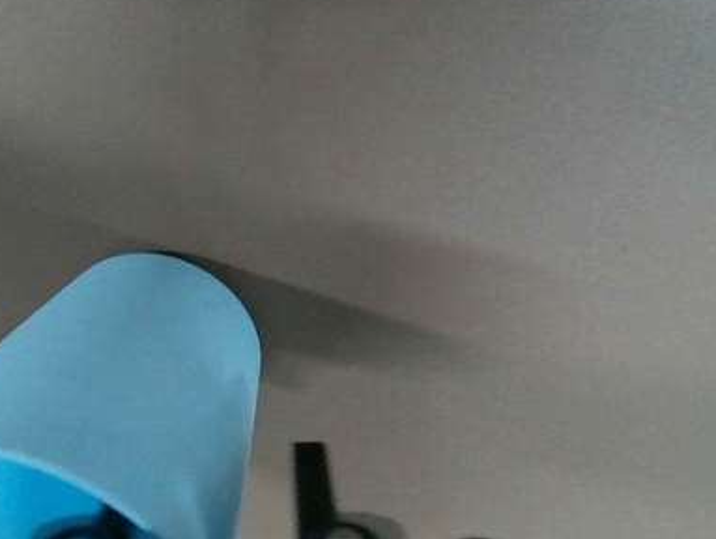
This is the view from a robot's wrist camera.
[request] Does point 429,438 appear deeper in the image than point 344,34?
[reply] yep
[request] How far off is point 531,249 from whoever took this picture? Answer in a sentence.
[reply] I'd say 18 centimetres.
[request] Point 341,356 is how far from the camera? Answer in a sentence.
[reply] It's 20 centimetres away.
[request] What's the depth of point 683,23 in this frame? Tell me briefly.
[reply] Maybe 15 centimetres.
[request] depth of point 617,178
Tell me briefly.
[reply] Close to 16 centimetres.
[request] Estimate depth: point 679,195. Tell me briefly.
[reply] Roughly 16 centimetres from the viewpoint.
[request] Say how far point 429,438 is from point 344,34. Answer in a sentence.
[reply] I get 11 centimetres.
